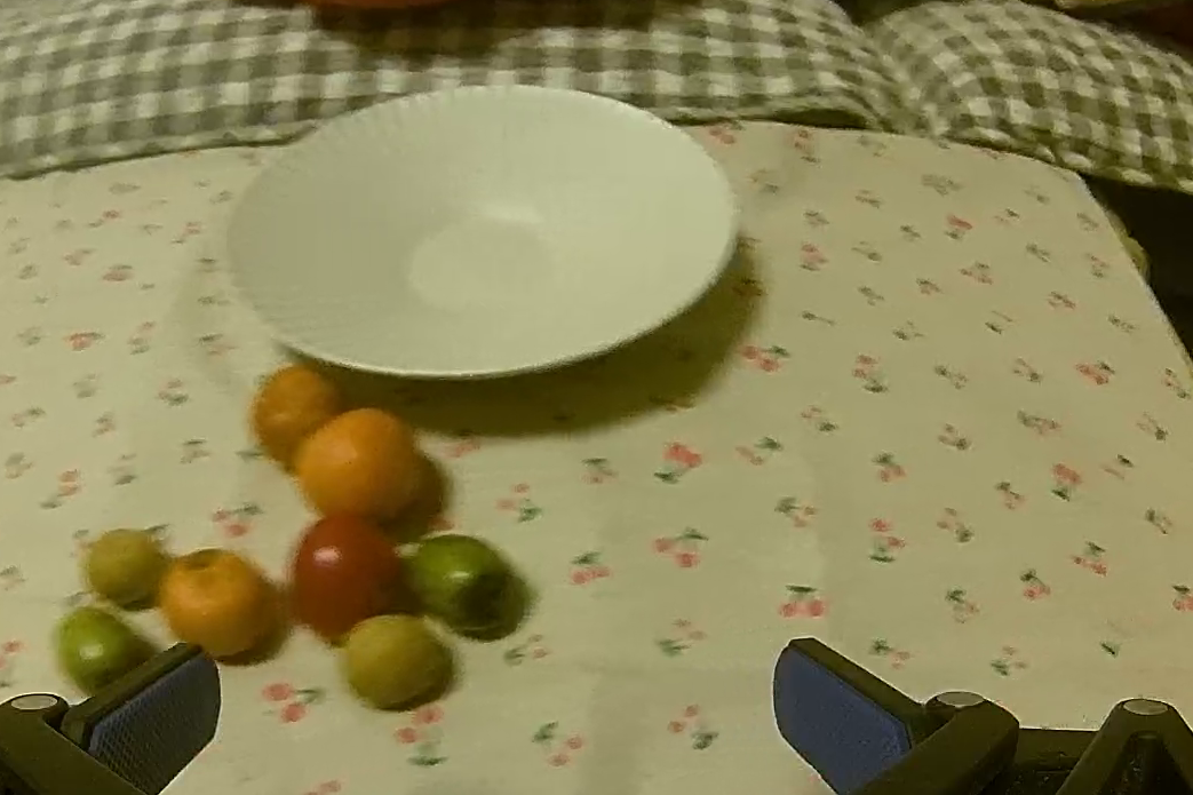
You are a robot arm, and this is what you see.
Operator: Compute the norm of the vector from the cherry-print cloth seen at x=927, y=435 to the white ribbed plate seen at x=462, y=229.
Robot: Around 8.8 inches, point to point.
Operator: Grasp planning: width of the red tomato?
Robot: About 1.4 inches, judging by the image.
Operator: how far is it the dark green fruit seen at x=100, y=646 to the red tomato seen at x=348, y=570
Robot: Looks like 3.3 inches.
